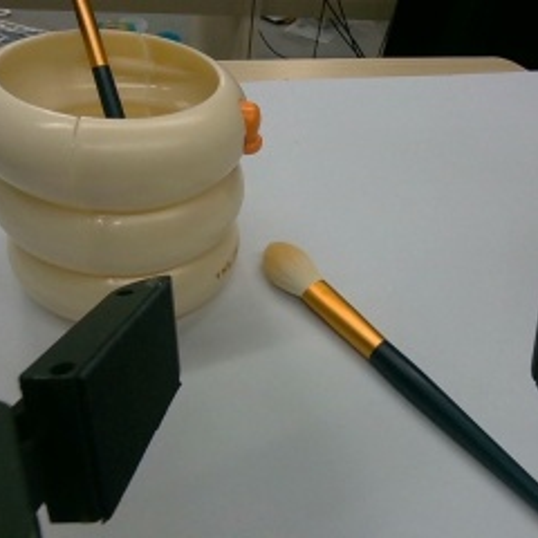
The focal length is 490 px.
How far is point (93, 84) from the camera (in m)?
0.221
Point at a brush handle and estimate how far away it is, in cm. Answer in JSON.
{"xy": [409, 379], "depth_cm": 21.5}
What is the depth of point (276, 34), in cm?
233.0
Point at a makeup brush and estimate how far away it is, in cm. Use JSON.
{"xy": [290, 270], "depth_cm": 24.7}
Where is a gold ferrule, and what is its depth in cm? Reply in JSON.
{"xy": [323, 299], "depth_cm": 24.0}
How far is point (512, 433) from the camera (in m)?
0.217
